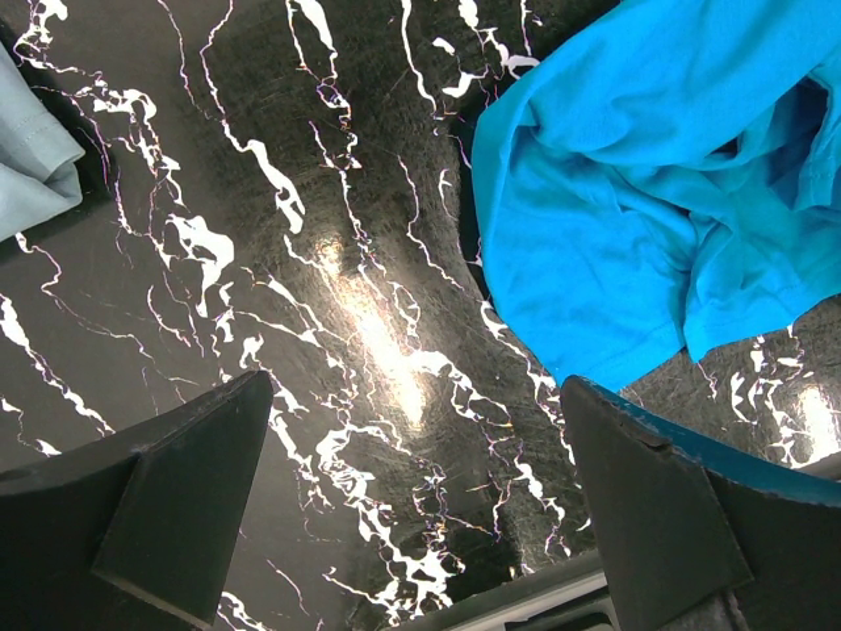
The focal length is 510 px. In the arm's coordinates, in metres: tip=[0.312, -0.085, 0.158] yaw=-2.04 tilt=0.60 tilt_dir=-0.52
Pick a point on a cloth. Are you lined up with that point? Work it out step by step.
Cloth: pixel (40, 178)
Spot straight below the gripper: (410, 286)
Error right in the picture ≈ -0.181 m
Error up in the picture ≈ 0.058 m
Picture right, in the arm's axes = (cos(yaw), sin(yaw)) = (cos(-2.04), sin(-2.04)) = (-0.452, -0.892)
Picture up, in the arm's axes = (-sin(yaw), cos(yaw)) = (0.892, -0.452)
Move = error right · picture right + error up · picture up = -0.181 · (-0.452, -0.892) + 0.058 · (0.892, -0.452) = (0.134, 0.135) m
Target = tip + move = (0.312, -0.085) + (0.134, 0.135) = (0.446, 0.050) m
Length of the move = √(0.134² + 0.135²) = 0.190 m
Lined up (within 0.02 m)? 0.190 ≥ 0.02, so no
